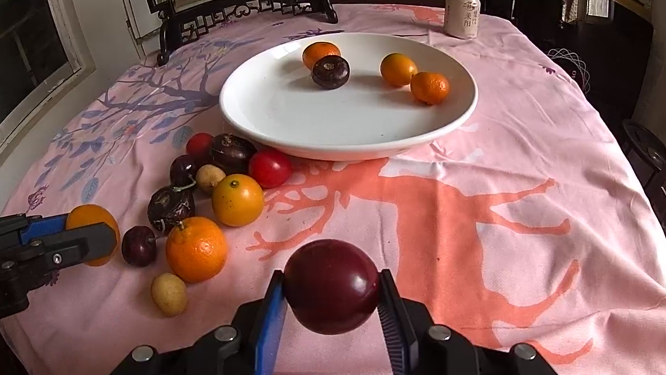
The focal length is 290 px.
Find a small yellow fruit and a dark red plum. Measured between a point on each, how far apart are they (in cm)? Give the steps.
Small yellow fruit: at (168, 294), depth ≈ 14.8 cm
Dark red plum: at (332, 292), depth ≈ 10.2 cm
Gap across the image ≈ 10.0 cm
Depth gap = 14.8 − 10.2 = 4.6 cm
Distance = √(gap across the image² + depth gap²) = √(10.0² + 4.6²) = 11.0 cm
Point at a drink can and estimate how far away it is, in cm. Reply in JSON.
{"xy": [463, 13], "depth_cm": 39.2}
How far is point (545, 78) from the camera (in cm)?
30.8
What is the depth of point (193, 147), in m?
0.227
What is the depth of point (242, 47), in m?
0.435
